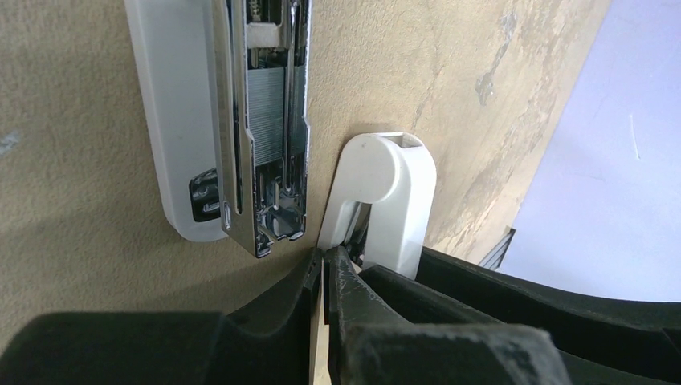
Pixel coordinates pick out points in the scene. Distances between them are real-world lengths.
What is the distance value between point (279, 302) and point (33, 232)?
53mm

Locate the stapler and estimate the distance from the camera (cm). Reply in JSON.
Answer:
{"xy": [165, 119], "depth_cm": 7.1}

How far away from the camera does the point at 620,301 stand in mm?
124

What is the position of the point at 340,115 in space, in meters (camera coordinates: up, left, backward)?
(0.030, 0.002, -0.127)

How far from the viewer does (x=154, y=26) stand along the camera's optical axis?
0.063m

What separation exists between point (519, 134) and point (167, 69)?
361 mm

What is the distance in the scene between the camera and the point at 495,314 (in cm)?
13.4

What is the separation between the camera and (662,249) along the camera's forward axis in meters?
0.456

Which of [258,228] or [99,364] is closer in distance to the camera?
[99,364]

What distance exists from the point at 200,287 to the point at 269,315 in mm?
46

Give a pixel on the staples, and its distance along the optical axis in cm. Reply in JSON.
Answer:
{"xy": [269, 100], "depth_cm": 6.7}

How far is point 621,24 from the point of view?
434mm

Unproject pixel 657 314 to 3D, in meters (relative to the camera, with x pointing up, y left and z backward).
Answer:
(-0.040, -0.104, -0.114)

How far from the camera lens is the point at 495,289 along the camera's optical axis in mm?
131

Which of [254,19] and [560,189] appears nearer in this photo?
[254,19]

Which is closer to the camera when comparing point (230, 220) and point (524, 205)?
point (230, 220)

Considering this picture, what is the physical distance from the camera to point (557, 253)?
0.546m

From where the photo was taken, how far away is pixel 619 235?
48.5 cm

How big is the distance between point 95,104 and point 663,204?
0.600m
